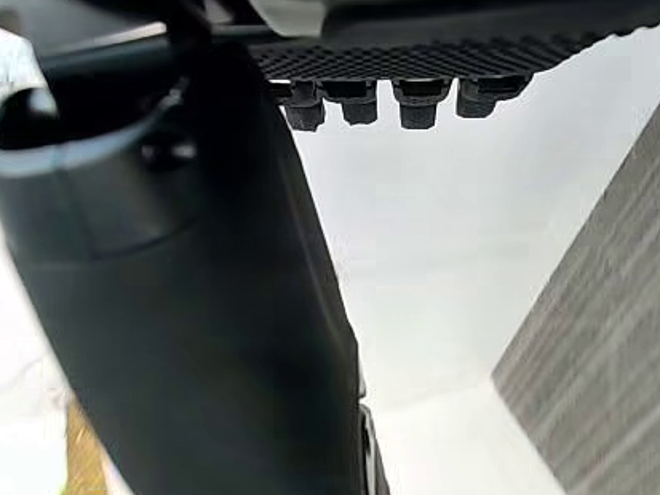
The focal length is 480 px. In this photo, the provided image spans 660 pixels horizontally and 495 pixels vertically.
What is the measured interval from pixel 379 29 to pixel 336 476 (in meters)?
0.062

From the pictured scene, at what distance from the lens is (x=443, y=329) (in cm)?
87.5

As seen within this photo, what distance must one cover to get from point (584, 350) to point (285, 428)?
92.2 centimetres

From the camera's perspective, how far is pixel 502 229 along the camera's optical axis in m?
0.734

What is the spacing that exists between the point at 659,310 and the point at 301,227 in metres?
0.817

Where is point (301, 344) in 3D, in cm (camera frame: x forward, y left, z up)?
(6.5, 0.4, -1.2)

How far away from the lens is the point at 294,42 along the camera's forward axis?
0.217 feet

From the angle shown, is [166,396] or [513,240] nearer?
[166,396]

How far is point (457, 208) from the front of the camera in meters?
0.658

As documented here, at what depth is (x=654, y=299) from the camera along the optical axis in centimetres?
70.4

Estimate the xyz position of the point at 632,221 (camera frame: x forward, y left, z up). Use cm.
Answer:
(71.7, -47.3, 4.0)

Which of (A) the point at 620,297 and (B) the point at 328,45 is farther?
(A) the point at 620,297

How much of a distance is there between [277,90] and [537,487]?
41.42 inches

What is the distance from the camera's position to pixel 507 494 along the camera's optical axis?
92.3cm

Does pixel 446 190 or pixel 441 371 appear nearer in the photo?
pixel 446 190

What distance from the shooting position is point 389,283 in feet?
2.344

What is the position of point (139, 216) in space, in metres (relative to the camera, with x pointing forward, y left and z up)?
(0.051, 0.019, 0.003)

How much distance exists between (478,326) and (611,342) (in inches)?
9.09

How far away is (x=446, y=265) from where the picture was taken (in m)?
0.745

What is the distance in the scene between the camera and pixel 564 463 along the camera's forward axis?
3.038 feet

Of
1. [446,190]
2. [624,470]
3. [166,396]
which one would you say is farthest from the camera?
[624,470]

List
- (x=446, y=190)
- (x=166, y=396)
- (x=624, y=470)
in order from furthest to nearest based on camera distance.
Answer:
(x=624, y=470) → (x=446, y=190) → (x=166, y=396)

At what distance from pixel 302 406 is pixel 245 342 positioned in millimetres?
13
